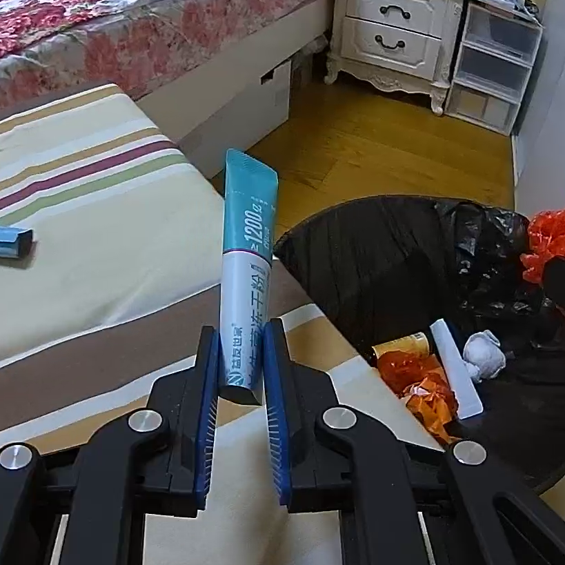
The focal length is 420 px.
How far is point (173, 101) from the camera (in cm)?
91.1
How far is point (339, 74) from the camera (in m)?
1.768
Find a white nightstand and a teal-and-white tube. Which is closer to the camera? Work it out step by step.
White nightstand: pixel (397, 21), depth: about 142.5 cm
Teal-and-white tube: pixel (252, 183), depth: about 15.5 cm
Depths: 15.5 < 142.5
Answer: teal-and-white tube
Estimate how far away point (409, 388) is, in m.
0.276
